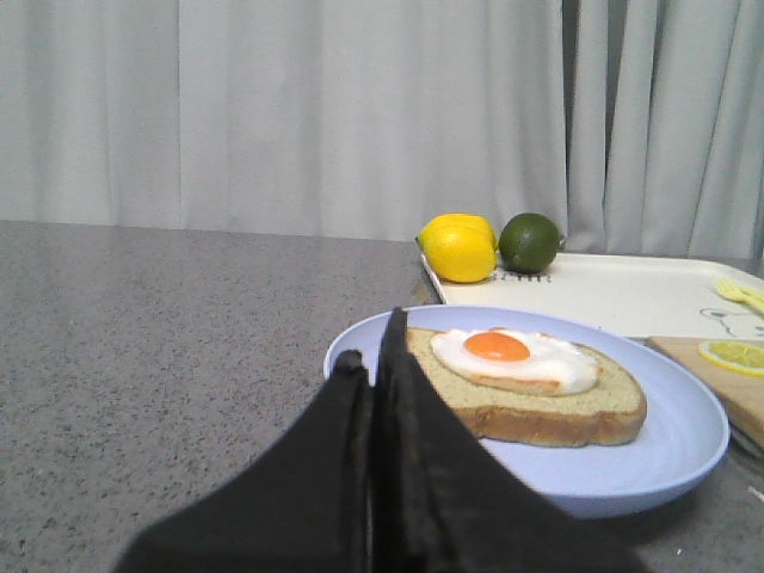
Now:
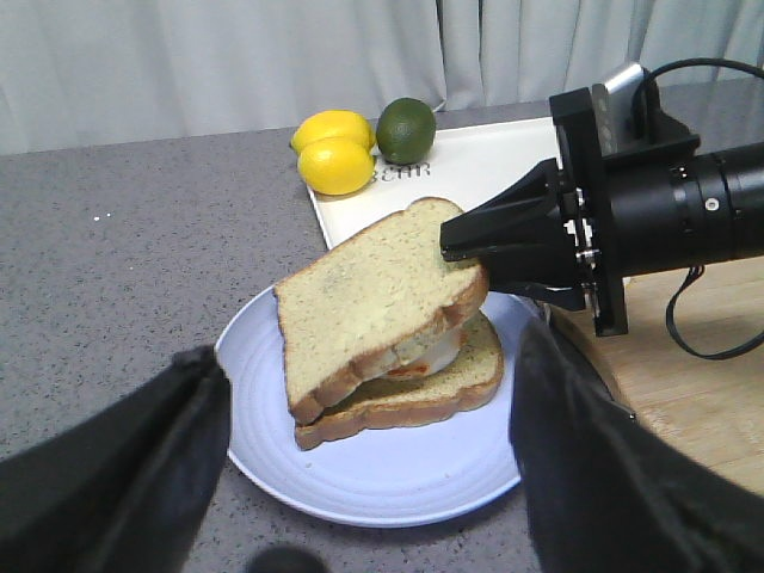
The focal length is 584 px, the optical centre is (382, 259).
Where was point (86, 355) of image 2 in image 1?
[206, 348]
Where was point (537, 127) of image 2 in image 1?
[663, 266]
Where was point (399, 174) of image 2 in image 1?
[519, 278]
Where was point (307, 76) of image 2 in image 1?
[437, 198]
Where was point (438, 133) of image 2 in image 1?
[559, 255]
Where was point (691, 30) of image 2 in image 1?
out of view
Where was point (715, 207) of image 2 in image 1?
out of view
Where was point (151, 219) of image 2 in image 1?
[280, 277]
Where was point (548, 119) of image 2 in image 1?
[672, 262]
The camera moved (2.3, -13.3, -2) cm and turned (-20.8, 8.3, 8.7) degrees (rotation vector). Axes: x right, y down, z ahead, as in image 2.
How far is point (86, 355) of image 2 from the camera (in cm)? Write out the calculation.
Match in image 1: (206, 348)
Lens distortion: small
With the camera's turn undone = (206, 348) rotated by (20.8, -8.3, -8.7) degrees = (108, 167)
Disparity in y = 167 - 355 = -188 px
Pixels from centre = 167 - 259 = -92 px
Depth = (focal length * move down - pixels from centre * move ahead) / disparity = (584 * (-13.3) - (-92) * (-2)) / (-188) = (-7767.2 - 184) / (-188) = -7951.2 / (-188) = 42.3 cm
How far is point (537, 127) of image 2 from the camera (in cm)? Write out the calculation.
Match in image 1: (663, 266)
Lens distortion: small
With the camera's turn undone = (663, 266) rotated by (20.8, -8.3, -8.7) degrees = (563, 13)
Disparity in y = 13 - 127 = -114 px
Pixels from centre = 13 - 259 = -246 px
Depth = (focal length * move down - pixels from centre * move ahead) / disparity = (584 * (-13.3) - (-246) * (-2)) / (-114) = (-7767.2 - 492) / (-114) = -8259.2 / (-114) = 72.4 cm
